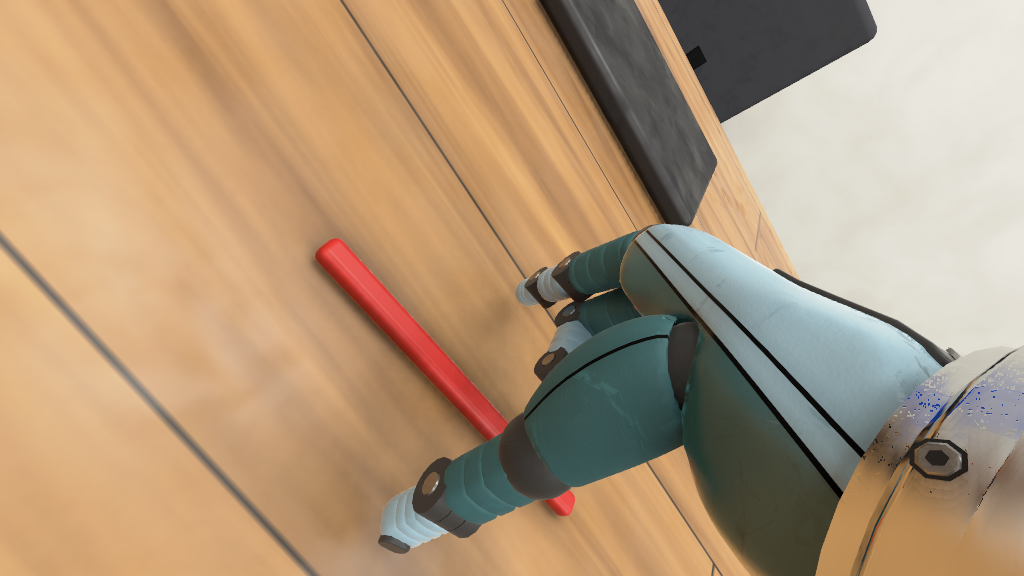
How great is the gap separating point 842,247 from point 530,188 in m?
2.755

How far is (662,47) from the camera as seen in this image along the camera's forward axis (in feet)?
1.821

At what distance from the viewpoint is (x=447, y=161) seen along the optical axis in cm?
20.1

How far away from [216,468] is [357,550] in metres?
0.044

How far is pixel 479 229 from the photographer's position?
0.202 m

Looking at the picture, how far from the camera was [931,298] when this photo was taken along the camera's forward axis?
2.275m

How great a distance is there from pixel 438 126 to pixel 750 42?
159.4 cm

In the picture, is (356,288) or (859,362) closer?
(859,362)

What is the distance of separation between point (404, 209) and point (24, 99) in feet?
0.334

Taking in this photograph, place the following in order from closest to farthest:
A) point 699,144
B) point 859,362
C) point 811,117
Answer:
point 859,362 → point 699,144 → point 811,117

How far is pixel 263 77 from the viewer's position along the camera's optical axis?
0.148 m

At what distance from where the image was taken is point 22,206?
0.097m

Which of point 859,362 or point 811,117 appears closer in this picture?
point 859,362

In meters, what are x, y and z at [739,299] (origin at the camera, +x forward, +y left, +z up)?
(0.074, -0.038, -0.002)

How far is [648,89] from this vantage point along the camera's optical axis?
14.98 inches

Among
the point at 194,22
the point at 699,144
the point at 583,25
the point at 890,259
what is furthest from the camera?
the point at 890,259

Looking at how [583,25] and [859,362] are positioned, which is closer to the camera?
[859,362]

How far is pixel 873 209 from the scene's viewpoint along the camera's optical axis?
2.203 m

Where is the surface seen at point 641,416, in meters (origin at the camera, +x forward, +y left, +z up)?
(0.076, -0.023, -0.022)

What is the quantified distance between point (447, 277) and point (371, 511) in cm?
8.7

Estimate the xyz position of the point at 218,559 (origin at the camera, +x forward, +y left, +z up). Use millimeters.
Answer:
(102, 68, -63)

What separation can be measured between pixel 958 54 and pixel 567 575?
8.772 ft

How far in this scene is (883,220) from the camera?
7.238ft
